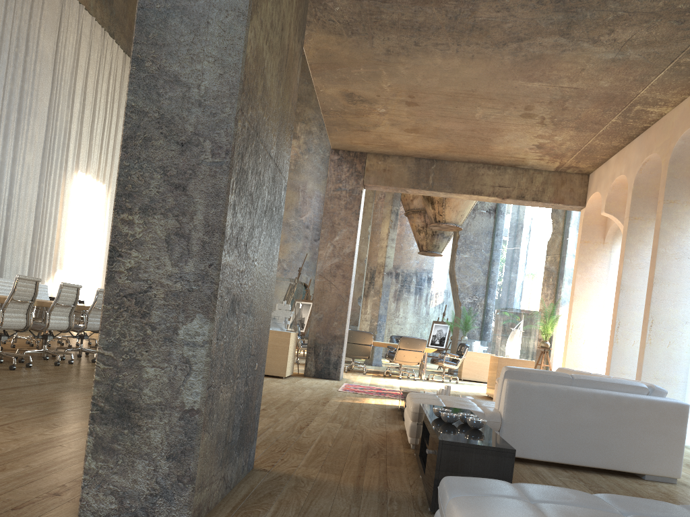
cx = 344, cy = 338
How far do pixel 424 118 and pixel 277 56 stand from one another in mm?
5723

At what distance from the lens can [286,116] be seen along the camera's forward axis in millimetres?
3124

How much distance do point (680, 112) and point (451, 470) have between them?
593cm

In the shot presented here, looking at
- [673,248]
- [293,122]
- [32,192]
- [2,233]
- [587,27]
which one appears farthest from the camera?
[32,192]

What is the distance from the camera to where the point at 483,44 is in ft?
19.4

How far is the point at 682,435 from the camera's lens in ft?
14.4

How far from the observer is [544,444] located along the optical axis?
14.6ft

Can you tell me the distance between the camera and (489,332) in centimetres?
2576

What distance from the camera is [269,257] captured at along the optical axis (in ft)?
10.2

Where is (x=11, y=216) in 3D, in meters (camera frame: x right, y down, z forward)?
(-7.90, -2.90, 14.05)

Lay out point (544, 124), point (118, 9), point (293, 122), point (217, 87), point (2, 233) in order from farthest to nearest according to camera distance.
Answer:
1. point (118, 9)
2. point (2, 233)
3. point (544, 124)
4. point (293, 122)
5. point (217, 87)

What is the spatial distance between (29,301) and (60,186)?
10768 millimetres

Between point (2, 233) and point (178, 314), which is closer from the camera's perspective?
point (178, 314)

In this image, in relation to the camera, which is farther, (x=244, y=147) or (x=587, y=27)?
(x=587, y=27)

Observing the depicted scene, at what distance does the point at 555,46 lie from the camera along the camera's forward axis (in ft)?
19.0

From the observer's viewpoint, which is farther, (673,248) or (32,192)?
(32,192)

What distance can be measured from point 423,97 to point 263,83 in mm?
5366

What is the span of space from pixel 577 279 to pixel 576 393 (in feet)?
19.2

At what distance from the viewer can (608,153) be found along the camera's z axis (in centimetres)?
858

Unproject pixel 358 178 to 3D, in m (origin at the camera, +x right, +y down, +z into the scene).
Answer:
(0.23, -2.68, 9.91)

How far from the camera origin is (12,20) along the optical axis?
13212 millimetres

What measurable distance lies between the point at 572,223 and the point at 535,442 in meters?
21.2

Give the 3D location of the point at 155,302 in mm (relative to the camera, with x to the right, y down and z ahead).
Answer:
(-726, -138, 2268)
